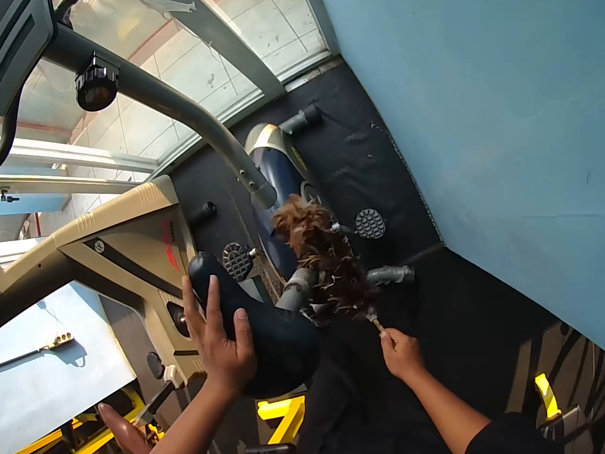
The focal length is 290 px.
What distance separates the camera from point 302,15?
118.0cm

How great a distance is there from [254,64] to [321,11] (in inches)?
13.36

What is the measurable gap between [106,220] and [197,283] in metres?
0.736

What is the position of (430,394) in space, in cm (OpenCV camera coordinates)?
(22.2, 29.4, 41.5)

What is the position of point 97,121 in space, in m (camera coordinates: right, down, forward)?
(-1.474, -0.768, 1.611)

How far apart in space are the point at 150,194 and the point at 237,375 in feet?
3.331

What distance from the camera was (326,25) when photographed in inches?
36.23

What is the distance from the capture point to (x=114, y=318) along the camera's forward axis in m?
1.673

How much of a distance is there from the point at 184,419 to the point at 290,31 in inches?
60.31

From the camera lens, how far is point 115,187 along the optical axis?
4.090 feet

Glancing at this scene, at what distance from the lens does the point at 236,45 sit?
3.261ft

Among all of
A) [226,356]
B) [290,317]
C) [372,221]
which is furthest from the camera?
[372,221]

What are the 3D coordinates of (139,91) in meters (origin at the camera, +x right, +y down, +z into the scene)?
(-0.309, -0.256, 0.444)

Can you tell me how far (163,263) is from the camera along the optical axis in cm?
108.9

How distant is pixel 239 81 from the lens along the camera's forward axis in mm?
1297

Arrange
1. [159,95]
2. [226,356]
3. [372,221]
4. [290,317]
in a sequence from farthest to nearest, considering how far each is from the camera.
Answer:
[372,221], [159,95], [290,317], [226,356]

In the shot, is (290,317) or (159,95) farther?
(159,95)

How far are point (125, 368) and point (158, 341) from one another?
1.042 metres

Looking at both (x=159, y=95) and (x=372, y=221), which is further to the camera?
(x=372, y=221)

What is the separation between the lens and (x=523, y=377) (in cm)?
97.4

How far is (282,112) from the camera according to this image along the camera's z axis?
1.250m

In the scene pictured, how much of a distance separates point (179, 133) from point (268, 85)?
1.857 feet
